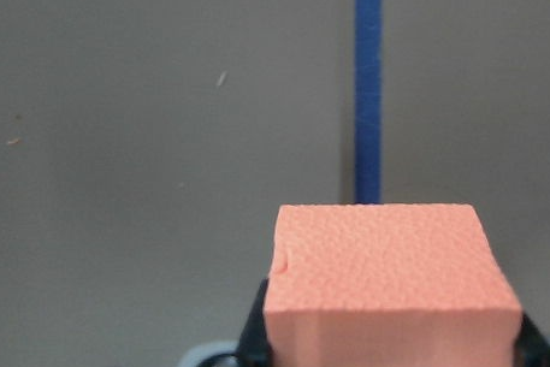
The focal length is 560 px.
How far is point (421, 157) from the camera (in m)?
0.21
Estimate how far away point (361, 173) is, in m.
0.21
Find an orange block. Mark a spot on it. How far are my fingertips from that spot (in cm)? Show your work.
Where the fingertips would meet: at (379, 307), depth ≈ 16.0 cm
Orange block: at (390, 297), depth ≈ 12.6 cm
Ahead = object depth − fingertip depth = 12.6 − 16.0 = -3.4 cm
Right of the fingertips ≈ 0.0 cm
Down from the fingertips ≈ -1.5 cm
Straight-line distance = √(ahead² + right² + down²) = √((-3.4)² + 0.0² + (-1.5)²) = 3.7 cm
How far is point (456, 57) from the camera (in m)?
0.20
